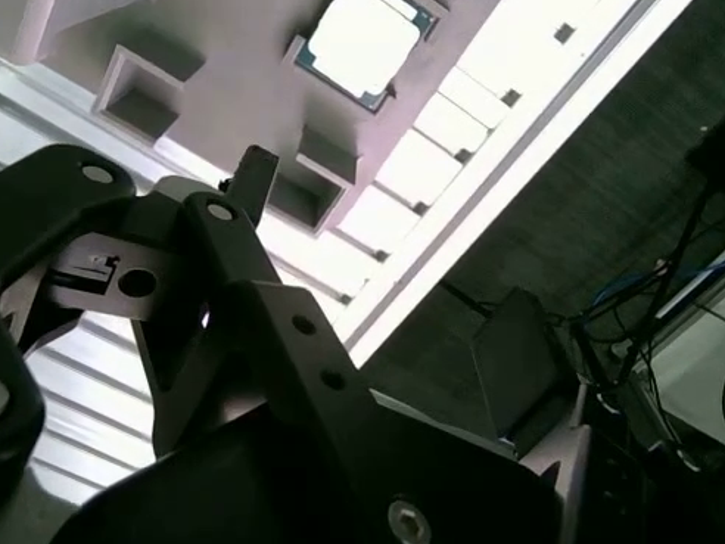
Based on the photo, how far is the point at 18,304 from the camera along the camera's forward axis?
0.263 ft

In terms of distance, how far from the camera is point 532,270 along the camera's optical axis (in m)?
1.35

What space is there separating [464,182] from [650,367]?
107.3 centimetres

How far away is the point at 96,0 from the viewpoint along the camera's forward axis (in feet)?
0.71

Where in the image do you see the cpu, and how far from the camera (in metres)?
[361,39], 0.277 metres

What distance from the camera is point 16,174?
90 mm

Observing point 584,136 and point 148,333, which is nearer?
point 148,333

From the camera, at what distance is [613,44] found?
11.71 inches

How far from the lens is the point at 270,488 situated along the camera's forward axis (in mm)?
70

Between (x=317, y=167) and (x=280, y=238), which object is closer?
(x=317, y=167)

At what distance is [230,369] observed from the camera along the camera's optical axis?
9.4 cm

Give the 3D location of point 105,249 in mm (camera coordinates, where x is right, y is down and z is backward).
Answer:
(-43, -4, -97)

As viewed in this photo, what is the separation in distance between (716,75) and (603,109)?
212 millimetres

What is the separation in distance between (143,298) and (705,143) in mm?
1326

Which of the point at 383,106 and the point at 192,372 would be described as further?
the point at 383,106

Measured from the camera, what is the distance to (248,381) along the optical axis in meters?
0.09

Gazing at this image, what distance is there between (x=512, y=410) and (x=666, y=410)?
1.47 m

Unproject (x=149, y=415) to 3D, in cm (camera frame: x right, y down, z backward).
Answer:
(-16.2, 10.9, -44.0)
